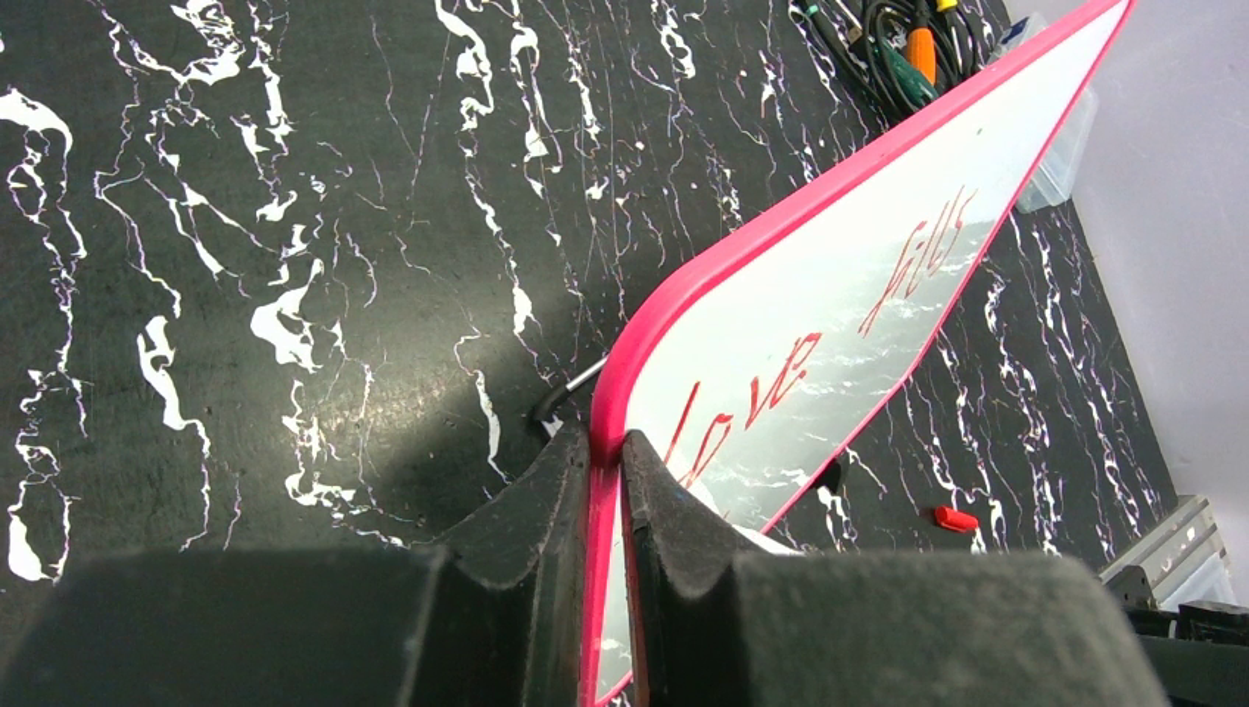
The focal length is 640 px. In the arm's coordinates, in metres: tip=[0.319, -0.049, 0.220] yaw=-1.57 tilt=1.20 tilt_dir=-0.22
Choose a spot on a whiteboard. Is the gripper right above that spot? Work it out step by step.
Whiteboard: at (773, 342)
Spot straight below the gripper: (410, 485)
Gap right in the image ≈ 0.058 m
Gap up in the image ≈ 0.032 m
Image right, in the arm's axes = (cos(yaw), sin(yaw)) = (cos(-1.57), sin(-1.57)) = (0.001, -1.000)
Image up, in the arm's axes = (-sin(yaw), cos(yaw)) = (1.000, 0.001)
Move = gap right × image right + gap up × image up = 0.058 × (0.001, -1.000) + 0.032 × (1.000, 0.001) = (0.032, -0.058) m
Goal = tip + move = (0.319, -0.049) + (0.032, -0.058) = (0.351, -0.107) m
Length of the move = √(0.032² + (-0.058)²) = 0.066 m
Lined up (within 0.02 m)? 0.066 ≥ 0.02, so no
